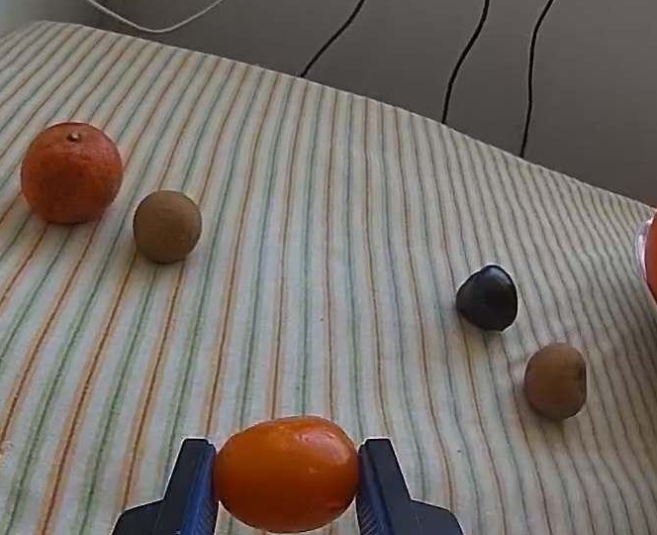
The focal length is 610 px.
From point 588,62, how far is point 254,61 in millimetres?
298

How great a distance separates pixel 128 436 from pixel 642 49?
53.5 cm

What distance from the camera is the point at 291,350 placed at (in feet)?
0.653

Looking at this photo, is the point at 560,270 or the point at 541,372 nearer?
the point at 541,372

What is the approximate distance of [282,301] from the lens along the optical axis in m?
0.216

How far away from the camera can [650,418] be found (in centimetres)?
23.3

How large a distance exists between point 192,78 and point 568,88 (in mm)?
355

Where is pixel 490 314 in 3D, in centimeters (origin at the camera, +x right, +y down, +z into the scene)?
(6.3, 1.8, 23.1)

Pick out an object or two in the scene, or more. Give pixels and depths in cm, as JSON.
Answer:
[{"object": "orange fruit", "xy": [288, 475], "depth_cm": 10.4}]

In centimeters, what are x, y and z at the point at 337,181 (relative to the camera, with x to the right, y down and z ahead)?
(0.5, -4.1, 28.9)

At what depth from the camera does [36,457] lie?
140 mm

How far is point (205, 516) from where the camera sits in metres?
0.096

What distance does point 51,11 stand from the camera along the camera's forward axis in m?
0.379

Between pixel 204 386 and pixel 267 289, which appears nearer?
pixel 204 386

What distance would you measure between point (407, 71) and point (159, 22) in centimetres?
21.8

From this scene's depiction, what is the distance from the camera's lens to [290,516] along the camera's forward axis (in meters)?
0.105

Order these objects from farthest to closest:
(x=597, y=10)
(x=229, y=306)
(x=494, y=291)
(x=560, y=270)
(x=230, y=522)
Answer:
(x=597, y=10)
(x=560, y=270)
(x=494, y=291)
(x=229, y=306)
(x=230, y=522)

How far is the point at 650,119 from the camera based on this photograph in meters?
0.525
